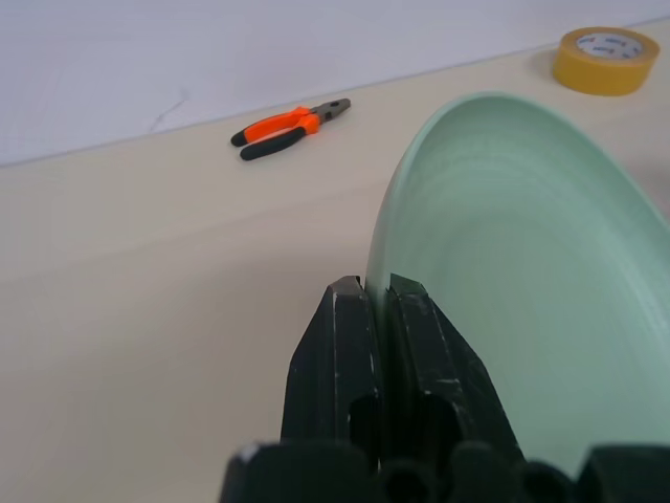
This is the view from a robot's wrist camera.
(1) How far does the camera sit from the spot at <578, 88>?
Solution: approximately 18.8in
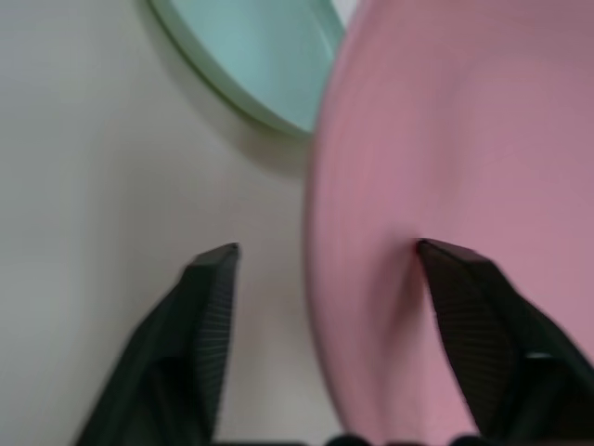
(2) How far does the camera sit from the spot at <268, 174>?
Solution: approximately 8.0in
